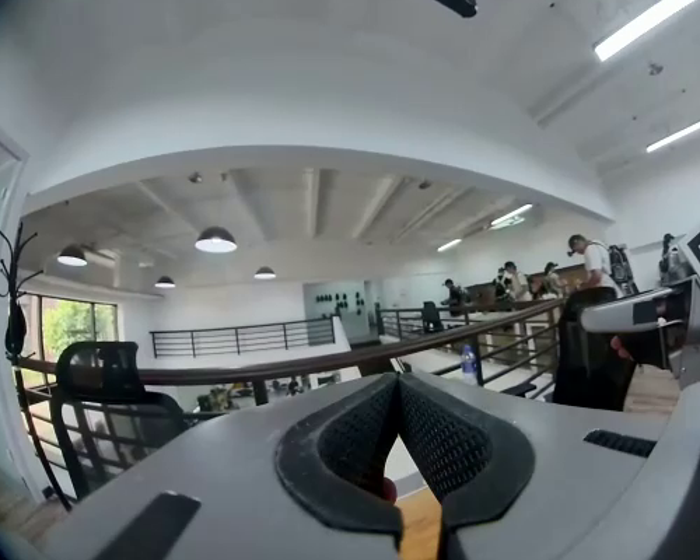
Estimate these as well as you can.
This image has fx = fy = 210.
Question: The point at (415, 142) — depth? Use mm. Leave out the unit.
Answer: 1292

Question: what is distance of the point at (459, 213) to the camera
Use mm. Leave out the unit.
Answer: 4976

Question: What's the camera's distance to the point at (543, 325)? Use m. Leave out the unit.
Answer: 1.759

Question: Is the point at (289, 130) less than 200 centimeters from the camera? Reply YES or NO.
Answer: YES

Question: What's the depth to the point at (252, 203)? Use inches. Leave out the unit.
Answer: 175.1

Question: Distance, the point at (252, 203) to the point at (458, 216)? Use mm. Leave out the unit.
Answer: 5200

